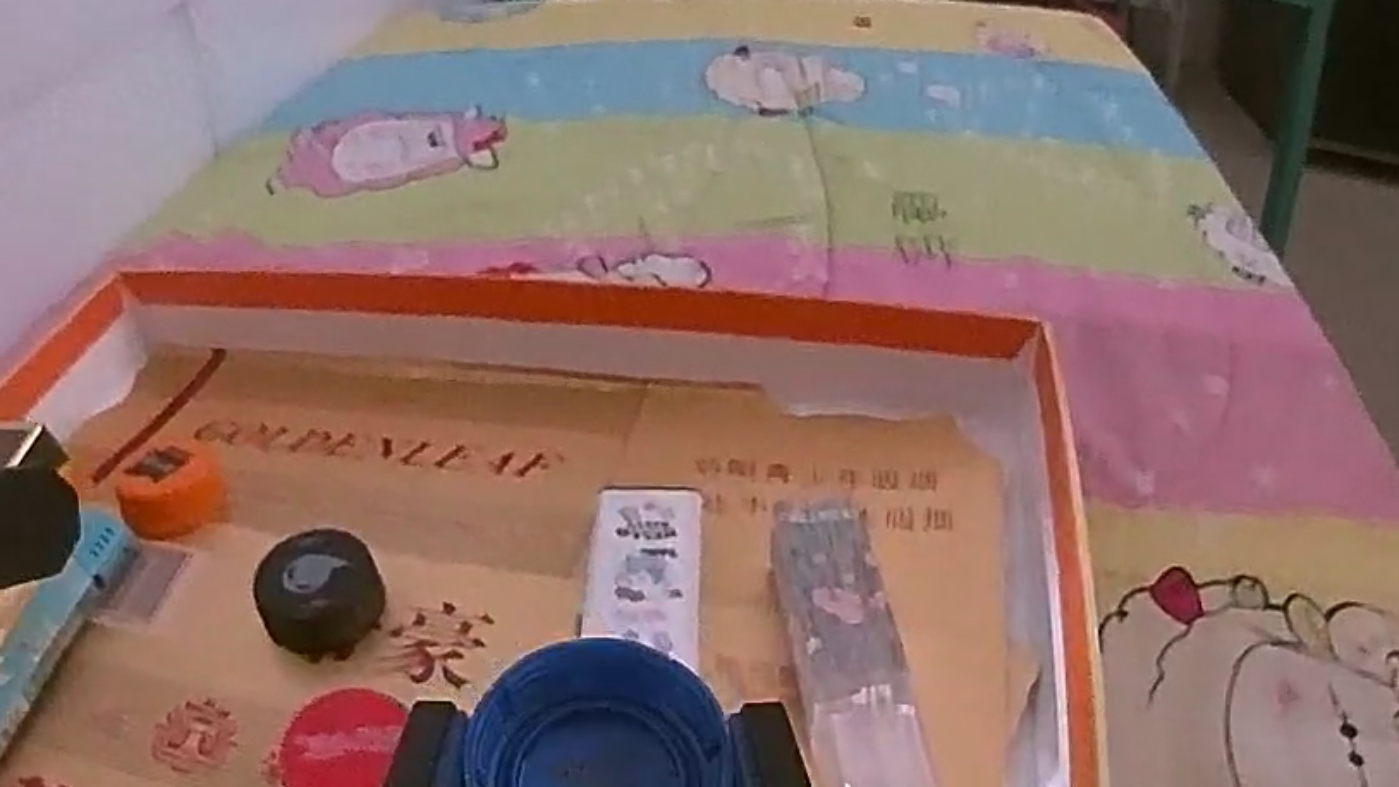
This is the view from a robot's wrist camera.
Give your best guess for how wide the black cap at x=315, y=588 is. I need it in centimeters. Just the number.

2.9

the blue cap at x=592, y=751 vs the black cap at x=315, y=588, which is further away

black cap

